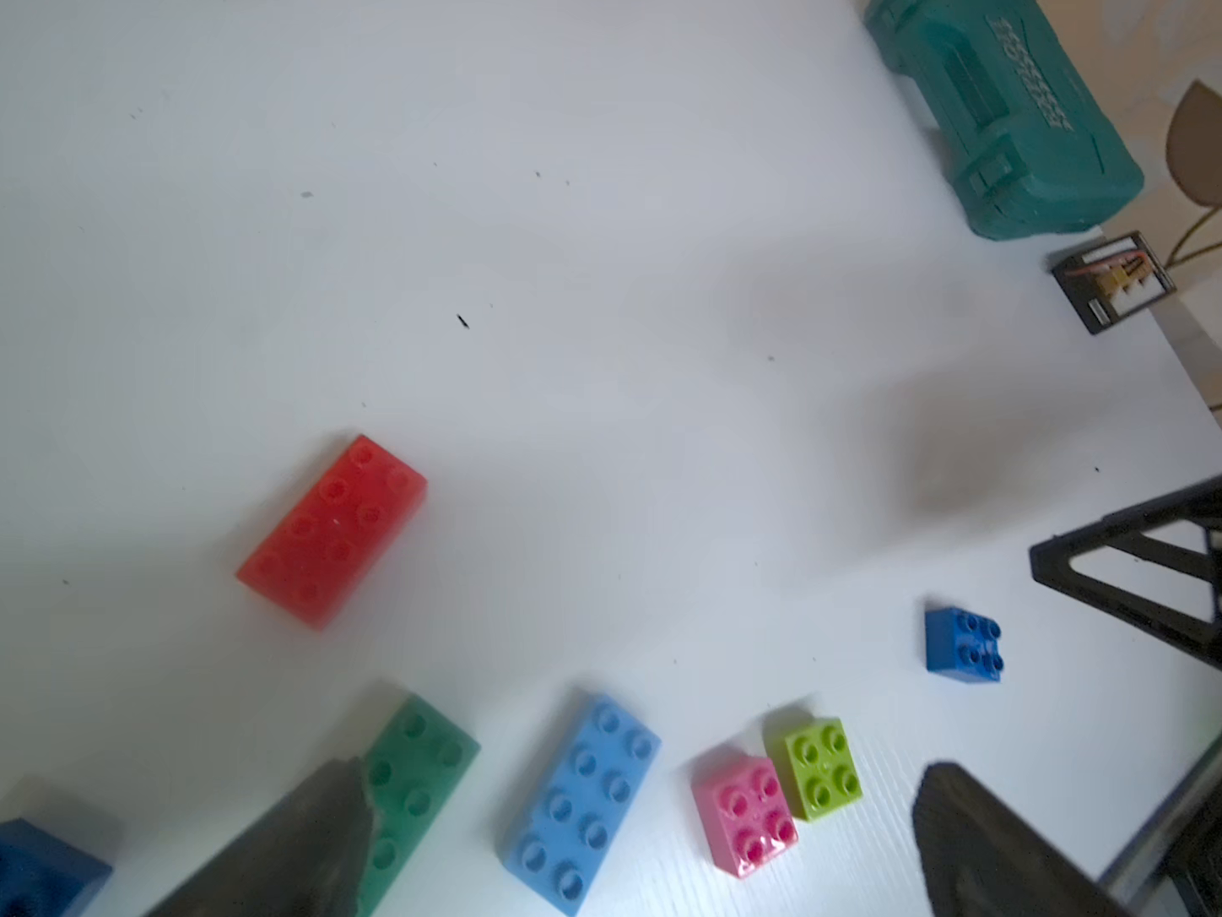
Question: If arms enter from the left and right edges of the photo and the nearer arm always does the grasp, should the left arm take the green brick at pixel (413, 782)?
Answer: yes

Question: After spinning the image a half circle, would the green brick at pixel (413, 782) lie left or right of centre?
Answer: right

